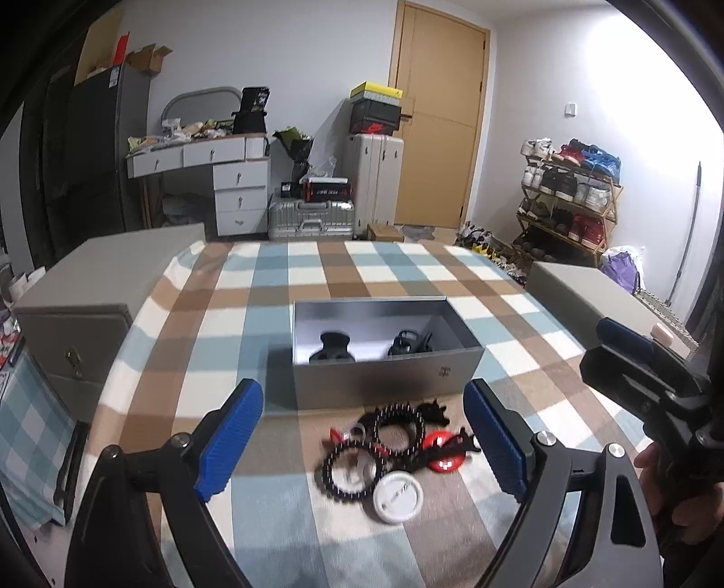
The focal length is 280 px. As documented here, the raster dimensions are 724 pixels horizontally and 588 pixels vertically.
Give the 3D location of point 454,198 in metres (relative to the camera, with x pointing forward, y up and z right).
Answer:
(2.353, 1.031, 0.852)

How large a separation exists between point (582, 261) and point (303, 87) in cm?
217.9

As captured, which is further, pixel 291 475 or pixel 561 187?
pixel 561 187

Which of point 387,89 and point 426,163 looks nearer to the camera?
point 387,89

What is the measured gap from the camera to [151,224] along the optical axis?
1.47 m

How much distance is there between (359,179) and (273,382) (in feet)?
5.13

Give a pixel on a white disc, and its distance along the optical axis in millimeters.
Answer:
(398, 495), 176 millimeters

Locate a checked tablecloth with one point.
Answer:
[317, 276]

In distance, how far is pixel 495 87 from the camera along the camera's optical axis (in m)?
1.71

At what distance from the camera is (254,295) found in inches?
16.25

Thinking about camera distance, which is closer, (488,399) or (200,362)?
(488,399)

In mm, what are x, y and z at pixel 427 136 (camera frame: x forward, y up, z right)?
(1966, 1441, 539)

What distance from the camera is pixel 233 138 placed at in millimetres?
1255

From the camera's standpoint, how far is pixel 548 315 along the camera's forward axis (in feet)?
1.48

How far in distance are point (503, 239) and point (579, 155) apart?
43.58 inches

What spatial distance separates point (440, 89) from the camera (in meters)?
1.73

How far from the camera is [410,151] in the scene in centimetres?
202.0

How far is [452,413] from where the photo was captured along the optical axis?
0.26 metres

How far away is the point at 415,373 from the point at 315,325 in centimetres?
12.6

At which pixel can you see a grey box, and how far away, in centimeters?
(385, 382), 24.7 centimeters
